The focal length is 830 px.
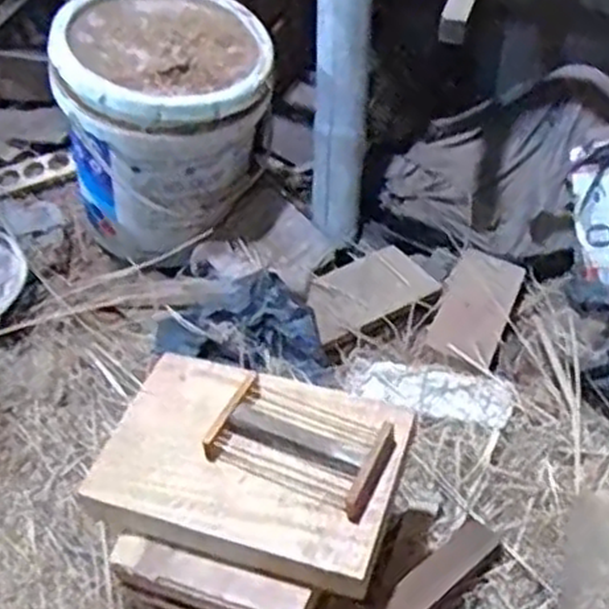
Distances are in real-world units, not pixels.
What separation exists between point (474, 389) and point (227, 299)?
354 millimetres

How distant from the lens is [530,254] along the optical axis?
1.270 meters

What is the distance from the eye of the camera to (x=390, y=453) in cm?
79.9

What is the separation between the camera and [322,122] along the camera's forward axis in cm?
122.3

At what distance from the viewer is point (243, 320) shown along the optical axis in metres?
1.129

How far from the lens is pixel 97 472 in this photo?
2.648 feet

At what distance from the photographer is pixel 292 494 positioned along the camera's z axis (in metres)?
0.774

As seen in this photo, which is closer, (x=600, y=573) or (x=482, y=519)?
(x=600, y=573)

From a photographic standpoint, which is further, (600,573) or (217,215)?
(217,215)

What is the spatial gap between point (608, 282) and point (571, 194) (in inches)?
5.99

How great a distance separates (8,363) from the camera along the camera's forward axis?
107.9 centimetres

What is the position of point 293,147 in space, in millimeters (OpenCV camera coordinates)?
(-19, -286, 1504)

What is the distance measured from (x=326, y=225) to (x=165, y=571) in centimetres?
64.0

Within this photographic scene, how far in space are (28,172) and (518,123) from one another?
79.7 centimetres

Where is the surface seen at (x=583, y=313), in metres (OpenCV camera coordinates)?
(0.411, 0.013, 1.217)

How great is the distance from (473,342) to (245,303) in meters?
0.326

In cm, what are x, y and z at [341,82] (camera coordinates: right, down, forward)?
(5.3, -31.7, 117.7)

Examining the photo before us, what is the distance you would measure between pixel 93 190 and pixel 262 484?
0.671 meters

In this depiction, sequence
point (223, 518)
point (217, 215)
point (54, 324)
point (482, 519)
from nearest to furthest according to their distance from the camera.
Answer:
1. point (223, 518)
2. point (482, 519)
3. point (54, 324)
4. point (217, 215)

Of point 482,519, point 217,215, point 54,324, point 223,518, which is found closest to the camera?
point 223,518

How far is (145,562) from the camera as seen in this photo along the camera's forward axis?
78.7 cm

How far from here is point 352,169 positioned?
1.273 metres

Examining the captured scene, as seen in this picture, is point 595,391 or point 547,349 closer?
point 595,391
